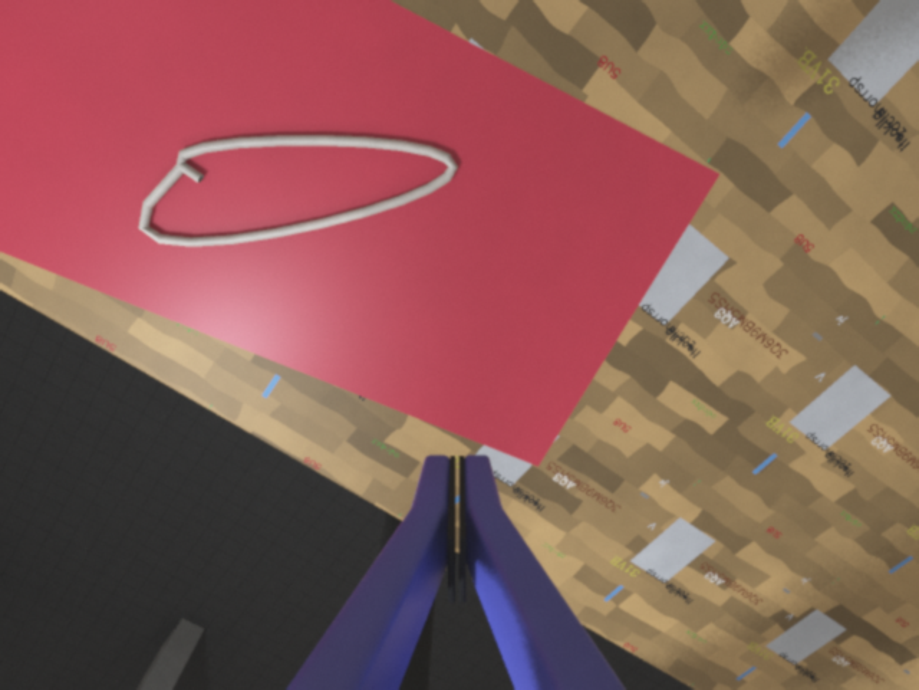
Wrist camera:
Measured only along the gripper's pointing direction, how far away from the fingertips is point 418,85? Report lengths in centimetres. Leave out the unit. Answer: 19.5
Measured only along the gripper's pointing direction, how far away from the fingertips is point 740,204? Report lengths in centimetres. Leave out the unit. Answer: 19.5
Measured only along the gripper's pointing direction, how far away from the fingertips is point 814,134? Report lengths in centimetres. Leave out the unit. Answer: 19.3
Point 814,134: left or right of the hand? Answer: right
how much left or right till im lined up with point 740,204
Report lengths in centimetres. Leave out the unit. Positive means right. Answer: 16.9
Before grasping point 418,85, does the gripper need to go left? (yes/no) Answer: yes
